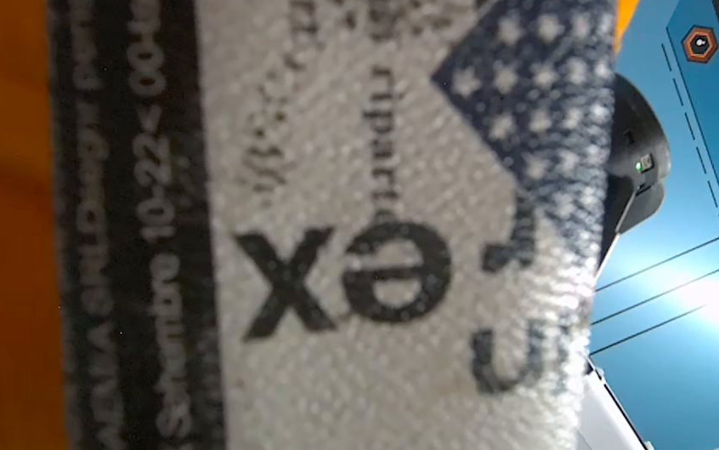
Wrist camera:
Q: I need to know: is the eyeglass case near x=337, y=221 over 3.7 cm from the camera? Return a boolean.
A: true
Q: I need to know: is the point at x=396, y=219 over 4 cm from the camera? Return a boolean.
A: true
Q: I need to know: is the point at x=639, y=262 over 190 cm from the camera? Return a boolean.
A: false
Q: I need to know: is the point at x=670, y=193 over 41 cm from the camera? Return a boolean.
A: true
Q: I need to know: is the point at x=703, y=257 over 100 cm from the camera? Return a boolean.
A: false
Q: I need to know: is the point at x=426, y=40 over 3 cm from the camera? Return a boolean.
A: true
